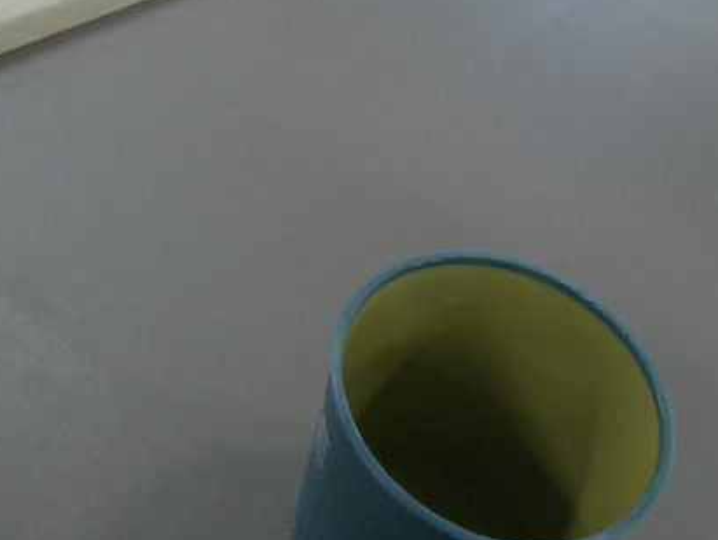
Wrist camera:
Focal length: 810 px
Can you tell how far the point at (193, 348) is from the camera? Give it in centimetres.
Answer: approximately 29.6 centimetres
Which object, the point at (668, 422) or the point at (570, 201), has more distance to the camera?
Answer: the point at (570, 201)
What depth does the camera see the point at (130, 306) at? Give it in centimetres.
Answer: approximately 30.3 centimetres
Hey, which is nearer the camera, the point at (432, 320) or the point at (177, 390)?
Answer: the point at (432, 320)
Tell me how far into the scene the point at (626, 343) sits, measured from the camera. Give it in centimetres.
Answer: approximately 20.3 centimetres
